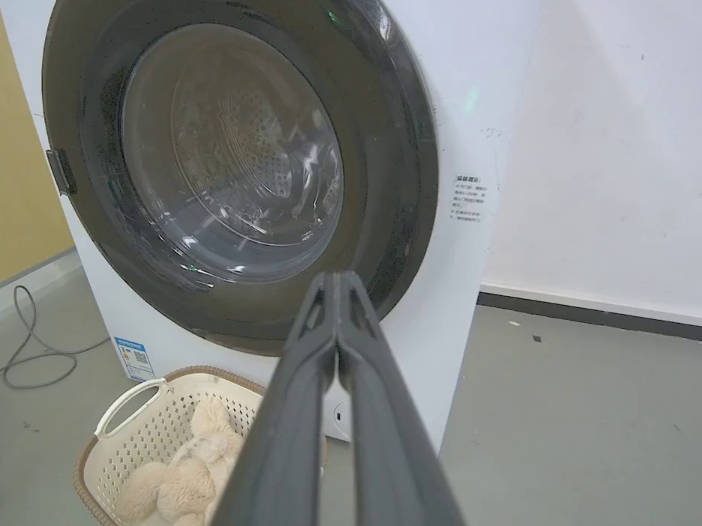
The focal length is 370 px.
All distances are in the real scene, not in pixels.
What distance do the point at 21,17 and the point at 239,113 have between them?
286mm

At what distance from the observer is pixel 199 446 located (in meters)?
0.498

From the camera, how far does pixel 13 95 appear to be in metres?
0.849

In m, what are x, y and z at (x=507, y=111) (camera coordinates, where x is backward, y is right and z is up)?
(-0.323, 0.135, 0.131)

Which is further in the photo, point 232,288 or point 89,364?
point 89,364

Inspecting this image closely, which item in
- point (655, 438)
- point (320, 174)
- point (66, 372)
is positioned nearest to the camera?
point (320, 174)

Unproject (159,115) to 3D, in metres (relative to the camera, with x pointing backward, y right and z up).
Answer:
(-0.442, -0.238, 0.184)

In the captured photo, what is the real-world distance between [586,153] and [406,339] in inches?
23.50

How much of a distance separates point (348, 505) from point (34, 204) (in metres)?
1.108

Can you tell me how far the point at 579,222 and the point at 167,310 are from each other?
84.4 cm

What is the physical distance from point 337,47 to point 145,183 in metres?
0.329

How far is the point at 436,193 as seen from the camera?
1.072ft

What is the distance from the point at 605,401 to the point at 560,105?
1.947 feet

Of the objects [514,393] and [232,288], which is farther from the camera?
[514,393]

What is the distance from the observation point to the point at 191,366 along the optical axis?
61.7 centimetres

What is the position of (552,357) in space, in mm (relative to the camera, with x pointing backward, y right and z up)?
(-844, 452, -213)

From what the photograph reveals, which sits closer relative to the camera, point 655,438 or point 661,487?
point 661,487

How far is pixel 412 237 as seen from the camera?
35.1 centimetres

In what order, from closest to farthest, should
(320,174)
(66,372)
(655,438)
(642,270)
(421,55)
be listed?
(421,55) < (320,174) < (655,438) < (66,372) < (642,270)

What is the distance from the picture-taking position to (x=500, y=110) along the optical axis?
1.063ft

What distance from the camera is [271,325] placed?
0.465 metres

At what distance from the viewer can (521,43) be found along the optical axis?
29.8 cm

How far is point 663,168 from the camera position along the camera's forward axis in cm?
74.5
